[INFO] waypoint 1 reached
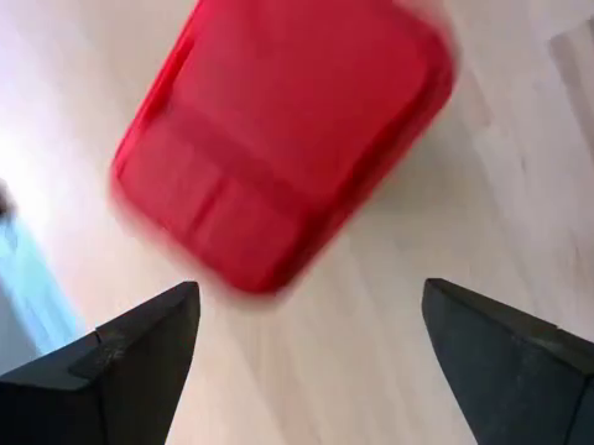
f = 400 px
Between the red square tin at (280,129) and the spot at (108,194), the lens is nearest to the red square tin at (280,129).
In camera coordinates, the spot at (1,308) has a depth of 1.42m.
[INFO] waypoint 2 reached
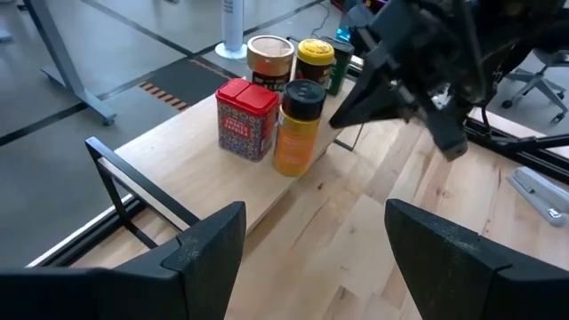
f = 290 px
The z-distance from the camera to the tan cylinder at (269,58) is 0.34m.
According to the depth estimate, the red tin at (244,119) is 0.32m from the camera.
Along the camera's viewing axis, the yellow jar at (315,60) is 0.37m out.
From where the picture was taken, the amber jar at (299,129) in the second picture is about 0.30m away.
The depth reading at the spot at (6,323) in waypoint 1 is 1.43m.
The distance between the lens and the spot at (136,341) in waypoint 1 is 0.07m.
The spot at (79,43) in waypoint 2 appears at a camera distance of 2.26m.
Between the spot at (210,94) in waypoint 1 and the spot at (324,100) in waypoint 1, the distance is 0.02m.
